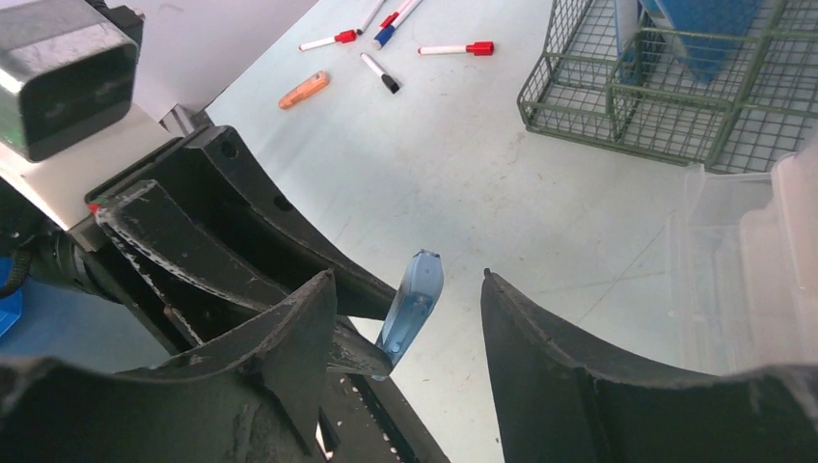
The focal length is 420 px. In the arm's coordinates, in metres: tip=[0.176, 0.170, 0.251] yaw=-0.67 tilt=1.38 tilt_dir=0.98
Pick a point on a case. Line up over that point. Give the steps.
Case: pixel (413, 299)
Spot straight below the gripper: (409, 280)
Gap right in the image ≈ 0.000 m
Gap up in the image ≈ -0.006 m
Image right, in the arm's axes = (cos(yaw), sin(yaw)) = (cos(-0.67), sin(-0.67)) = (0.784, -0.621)
Image up, in the arm's axes = (-sin(yaw), cos(yaw)) = (0.621, 0.784)
Move = gap right × image right + gap up × image up = 0.000 × (0.784, -0.621) + (-0.006) × (0.621, 0.784) = (-0.004, -0.005) m
Target = tip + move = (0.176, 0.170) + (-0.004, -0.005) = (0.172, 0.165) m
Distance to move = √((-0.004)² + (-0.005)²) = 0.006 m
Lined up before the move (within 0.02 m)? 0.006 < 0.02, so yes
